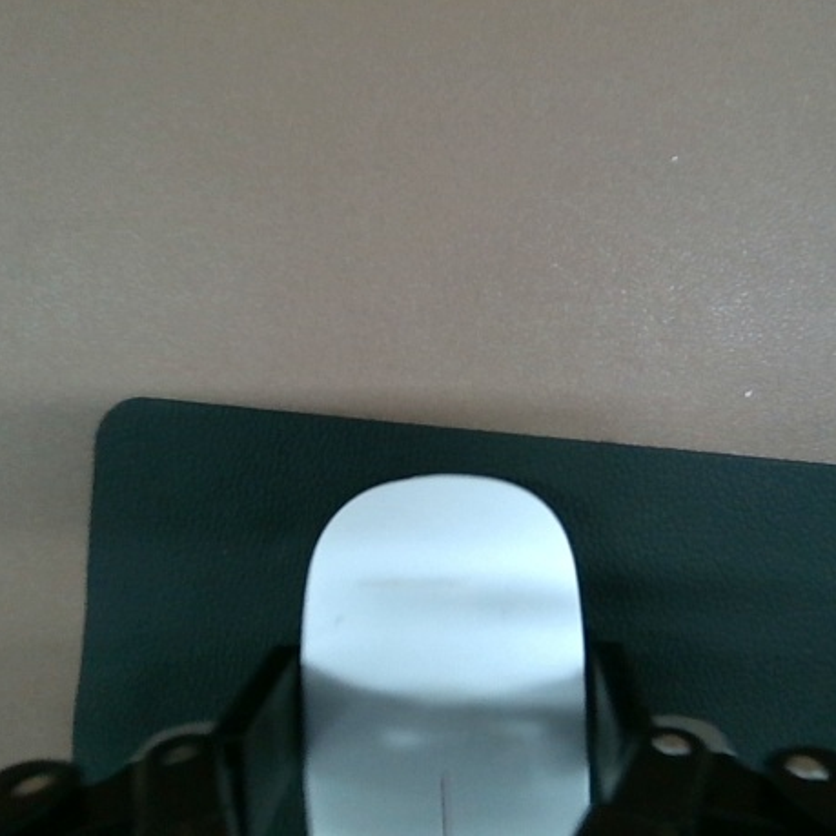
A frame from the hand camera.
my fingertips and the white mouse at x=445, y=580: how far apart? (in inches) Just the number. 1.3
